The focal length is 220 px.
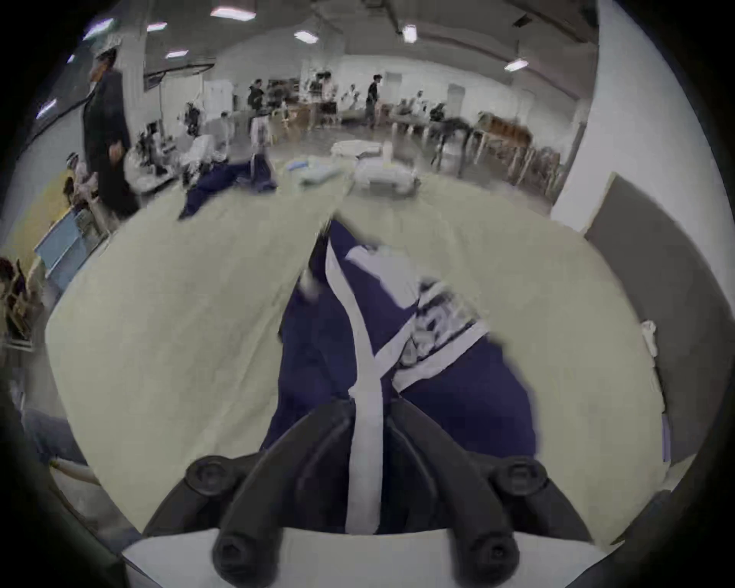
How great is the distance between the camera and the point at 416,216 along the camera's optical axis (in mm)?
467

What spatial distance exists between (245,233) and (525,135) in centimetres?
447.5

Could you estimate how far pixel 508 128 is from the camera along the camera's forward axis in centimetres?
249.4

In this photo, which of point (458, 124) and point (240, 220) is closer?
point (240, 220)

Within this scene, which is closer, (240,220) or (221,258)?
(221,258)

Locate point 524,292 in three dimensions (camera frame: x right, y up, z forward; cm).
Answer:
(29.2, 0.5, 33.9)

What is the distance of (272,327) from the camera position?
0.845 feet

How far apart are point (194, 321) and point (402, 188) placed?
523mm

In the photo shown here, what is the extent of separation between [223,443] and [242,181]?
62.9cm

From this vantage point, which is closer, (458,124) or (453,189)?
(453,189)

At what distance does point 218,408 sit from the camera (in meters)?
0.18

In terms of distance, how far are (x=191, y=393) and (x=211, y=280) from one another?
187 mm

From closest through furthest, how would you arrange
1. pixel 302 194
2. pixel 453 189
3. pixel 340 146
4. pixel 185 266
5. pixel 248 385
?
1. pixel 248 385
2. pixel 185 266
3. pixel 302 194
4. pixel 453 189
5. pixel 340 146

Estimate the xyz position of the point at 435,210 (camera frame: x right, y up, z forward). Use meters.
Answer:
(0.170, 0.211, 0.501)

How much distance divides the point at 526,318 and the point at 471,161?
166.99 inches

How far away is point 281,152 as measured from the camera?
9.002ft

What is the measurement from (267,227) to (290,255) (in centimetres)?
11.4

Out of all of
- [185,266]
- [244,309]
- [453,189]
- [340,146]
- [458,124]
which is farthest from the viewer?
[458,124]

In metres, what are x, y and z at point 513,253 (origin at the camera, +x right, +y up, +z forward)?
(0.332, 0.094, 0.418)

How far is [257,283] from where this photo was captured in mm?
302

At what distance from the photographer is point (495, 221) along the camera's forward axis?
20.25 inches

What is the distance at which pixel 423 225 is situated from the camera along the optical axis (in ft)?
1.46

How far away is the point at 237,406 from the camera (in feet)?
0.62
